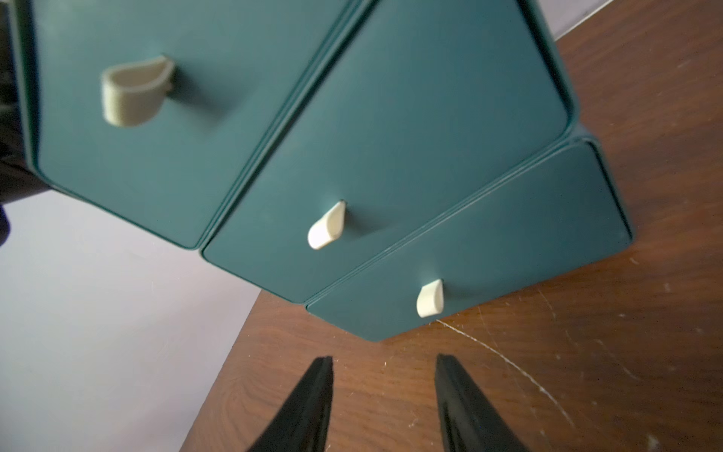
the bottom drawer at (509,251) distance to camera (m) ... 0.13
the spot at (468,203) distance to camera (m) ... 0.11
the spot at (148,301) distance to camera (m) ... 0.54
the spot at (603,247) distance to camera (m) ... 0.12
